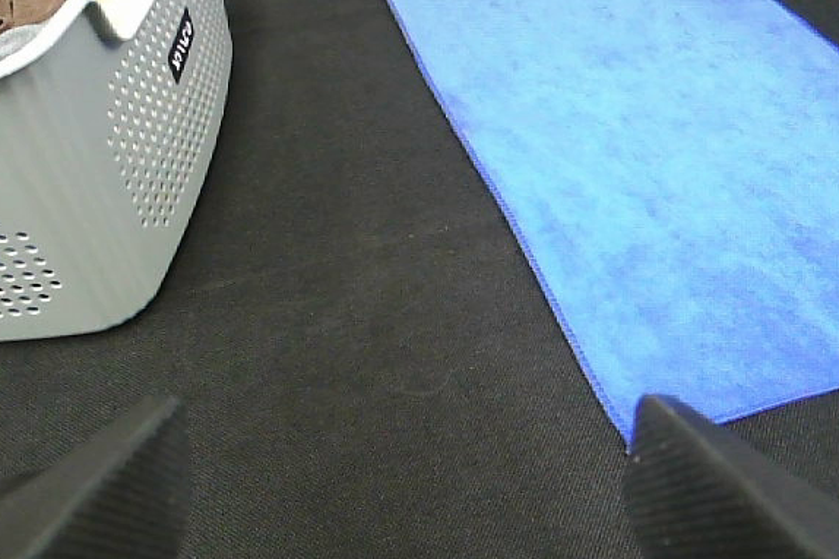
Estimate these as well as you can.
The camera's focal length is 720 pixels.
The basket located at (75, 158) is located 29 centimeters from the end effector's fingertips.
